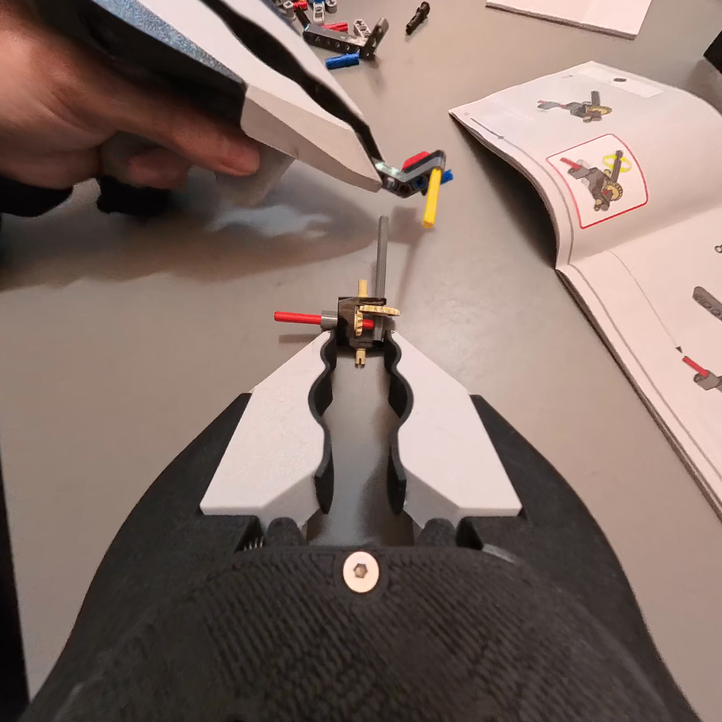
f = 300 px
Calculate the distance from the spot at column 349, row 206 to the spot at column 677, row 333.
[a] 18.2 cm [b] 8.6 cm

a

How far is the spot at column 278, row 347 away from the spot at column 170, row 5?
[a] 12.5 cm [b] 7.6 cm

a

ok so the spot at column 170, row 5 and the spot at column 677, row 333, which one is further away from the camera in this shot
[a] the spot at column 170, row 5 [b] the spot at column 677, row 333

b

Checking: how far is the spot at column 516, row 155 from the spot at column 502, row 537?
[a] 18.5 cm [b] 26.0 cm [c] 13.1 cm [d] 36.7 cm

a

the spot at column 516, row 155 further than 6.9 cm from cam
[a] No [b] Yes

b

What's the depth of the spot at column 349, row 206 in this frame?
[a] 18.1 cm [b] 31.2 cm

a

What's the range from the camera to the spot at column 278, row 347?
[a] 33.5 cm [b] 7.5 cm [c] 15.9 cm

c

